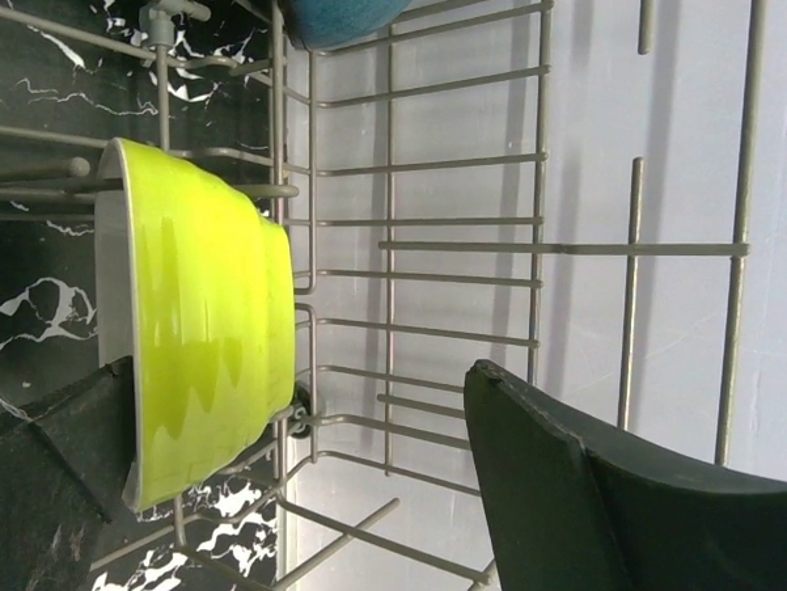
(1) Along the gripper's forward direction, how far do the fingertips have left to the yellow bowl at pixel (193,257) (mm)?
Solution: 13
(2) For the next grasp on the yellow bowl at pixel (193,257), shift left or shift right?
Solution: left
